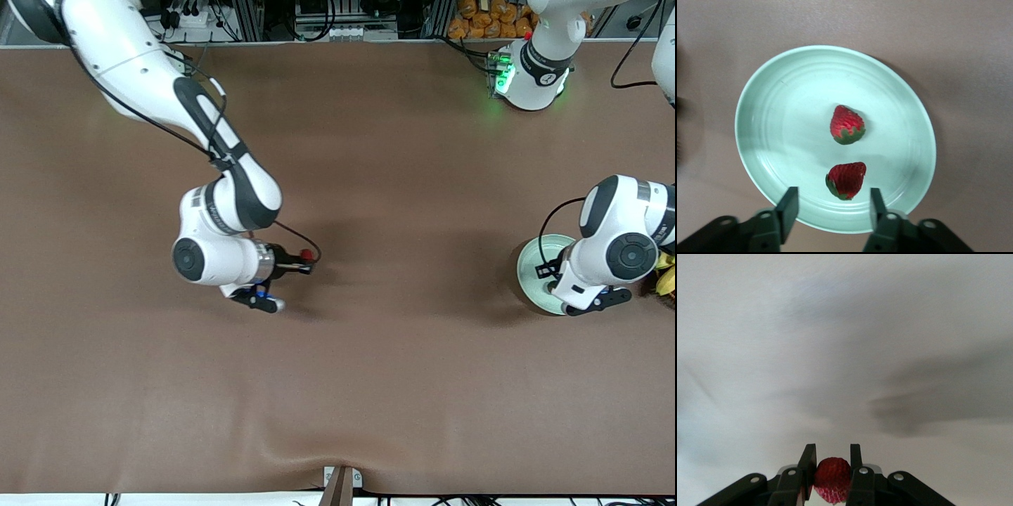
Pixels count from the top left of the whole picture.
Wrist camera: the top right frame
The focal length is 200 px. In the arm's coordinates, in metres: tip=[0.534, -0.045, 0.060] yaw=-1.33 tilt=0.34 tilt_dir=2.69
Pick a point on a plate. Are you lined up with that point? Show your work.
Plate: pixel (782, 105)
Spot straight below the gripper: (840, 188)
Error right in the image ≈ -0.069 m
Error up in the image ≈ 0.066 m
Image right, in the arm's axes = (cos(yaw), sin(yaw)) = (cos(-1.33), sin(-1.33)) = (0.238, -0.971)
Image up, in the arm's axes = (-sin(yaw), cos(yaw)) = (0.971, 0.238)
Move = error right × image right + error up × image up = -0.069 × (0.238, -0.971) + 0.066 × (0.971, 0.238) = (0.048, 0.083) m
New position = tip + move = (0.534, -0.045) + (0.048, 0.083) = (0.582, 0.038) m
Length of the move = √(0.048² + 0.083²) = 0.096 m
Lined up (within 0.02 m)? 0.096 ≥ 0.02, so no
